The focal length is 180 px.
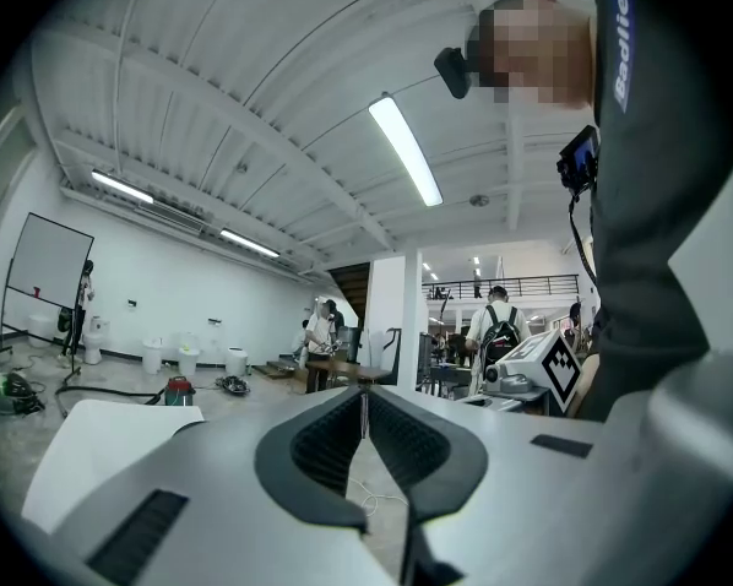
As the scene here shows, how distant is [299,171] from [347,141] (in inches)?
23.04

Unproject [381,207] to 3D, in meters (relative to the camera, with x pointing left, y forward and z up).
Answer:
(-0.222, 2.550, 1.239)

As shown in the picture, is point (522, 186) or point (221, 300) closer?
point (522, 186)

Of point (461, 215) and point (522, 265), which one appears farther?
point (522, 265)

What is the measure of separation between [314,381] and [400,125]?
3496 mm

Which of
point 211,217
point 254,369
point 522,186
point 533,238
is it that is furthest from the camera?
point 254,369

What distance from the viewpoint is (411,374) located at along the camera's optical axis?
2598mm

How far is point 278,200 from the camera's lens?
248.6cm

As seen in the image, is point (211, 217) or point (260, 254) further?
point (260, 254)

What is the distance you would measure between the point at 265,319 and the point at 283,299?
0.80 meters

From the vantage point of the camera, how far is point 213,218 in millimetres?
2866

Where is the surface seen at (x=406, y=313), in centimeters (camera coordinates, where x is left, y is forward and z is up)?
(-63.1, 288.0, -32.0)

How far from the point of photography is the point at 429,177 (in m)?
1.53

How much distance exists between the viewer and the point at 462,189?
1969 mm

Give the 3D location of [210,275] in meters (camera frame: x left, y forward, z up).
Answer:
(3.573, 3.492, 0.424)

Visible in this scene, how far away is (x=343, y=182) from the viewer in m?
2.12

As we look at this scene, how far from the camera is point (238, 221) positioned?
8.903 feet

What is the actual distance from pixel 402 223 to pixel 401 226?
64 mm

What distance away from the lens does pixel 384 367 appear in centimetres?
348.4

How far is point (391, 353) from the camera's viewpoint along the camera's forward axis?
344.4cm

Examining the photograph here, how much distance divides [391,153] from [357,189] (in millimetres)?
691

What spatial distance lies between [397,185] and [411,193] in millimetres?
214

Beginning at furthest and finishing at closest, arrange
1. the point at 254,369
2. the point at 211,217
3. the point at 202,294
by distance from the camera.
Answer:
the point at 254,369 → the point at 202,294 → the point at 211,217
